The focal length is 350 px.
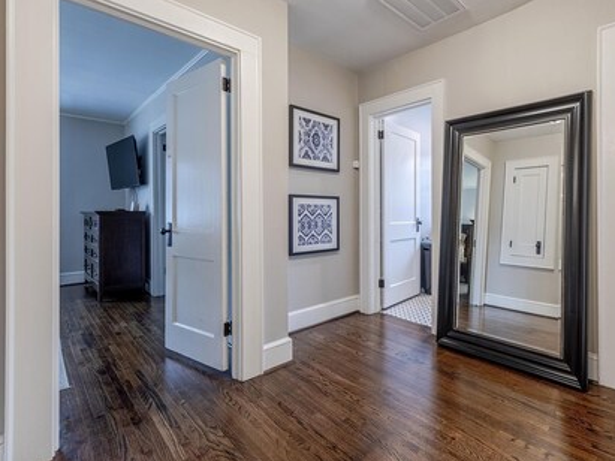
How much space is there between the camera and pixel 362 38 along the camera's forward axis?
2.79m

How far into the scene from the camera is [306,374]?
2.33 m

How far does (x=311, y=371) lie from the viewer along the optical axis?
7.76 feet

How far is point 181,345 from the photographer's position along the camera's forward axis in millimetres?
2766

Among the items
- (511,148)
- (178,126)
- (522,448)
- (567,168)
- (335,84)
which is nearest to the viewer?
(522,448)

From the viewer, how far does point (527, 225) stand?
7.43 ft

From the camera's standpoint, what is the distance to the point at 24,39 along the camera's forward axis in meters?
1.62

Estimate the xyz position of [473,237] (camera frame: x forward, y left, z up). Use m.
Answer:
(2.57, -1.33, -0.05)

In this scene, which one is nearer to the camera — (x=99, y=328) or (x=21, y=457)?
(x=21, y=457)

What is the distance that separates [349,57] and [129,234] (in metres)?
3.48

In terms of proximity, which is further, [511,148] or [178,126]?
[178,126]

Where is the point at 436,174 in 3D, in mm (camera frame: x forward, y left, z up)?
(2785, -1106, 478)

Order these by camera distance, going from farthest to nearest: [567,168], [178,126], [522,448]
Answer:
[178,126] → [567,168] → [522,448]

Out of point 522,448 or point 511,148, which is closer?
point 522,448

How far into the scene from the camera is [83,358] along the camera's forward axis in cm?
286

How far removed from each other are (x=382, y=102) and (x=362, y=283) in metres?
1.79

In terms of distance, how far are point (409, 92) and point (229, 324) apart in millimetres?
2370

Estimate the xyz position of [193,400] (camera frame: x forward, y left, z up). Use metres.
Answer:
(2.14, 0.59, -0.93)

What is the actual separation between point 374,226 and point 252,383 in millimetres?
1818

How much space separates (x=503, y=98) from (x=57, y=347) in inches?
115

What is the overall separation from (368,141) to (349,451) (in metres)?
2.62

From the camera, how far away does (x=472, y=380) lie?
2.08m

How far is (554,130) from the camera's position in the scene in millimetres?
2035
